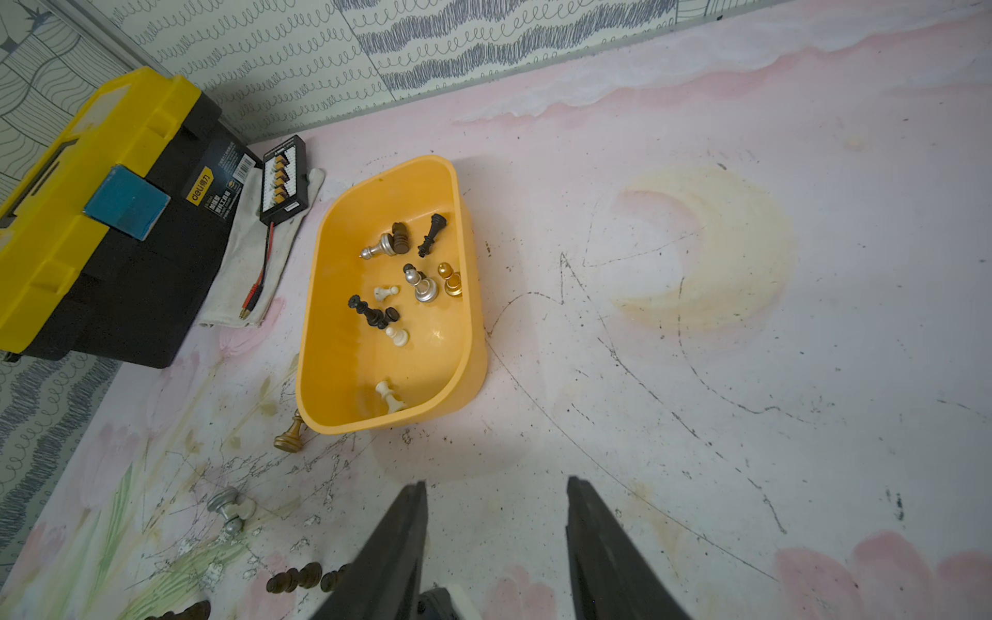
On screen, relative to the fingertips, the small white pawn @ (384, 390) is higher.
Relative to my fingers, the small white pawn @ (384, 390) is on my left.
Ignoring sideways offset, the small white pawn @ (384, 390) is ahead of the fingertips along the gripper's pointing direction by 192 mm.
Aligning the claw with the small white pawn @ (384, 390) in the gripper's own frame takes 101 mm to the left and 125 mm down.
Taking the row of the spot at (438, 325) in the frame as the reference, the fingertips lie below it.
